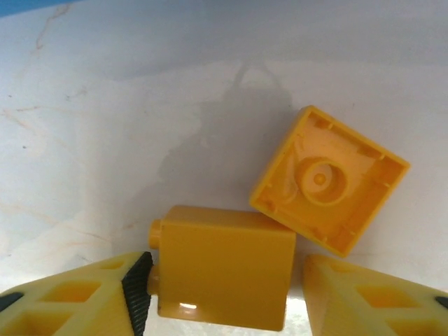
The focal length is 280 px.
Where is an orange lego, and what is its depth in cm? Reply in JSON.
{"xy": [329, 178], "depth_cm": 7.8}
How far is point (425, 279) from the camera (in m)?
0.091
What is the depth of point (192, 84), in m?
0.086
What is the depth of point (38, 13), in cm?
8.5
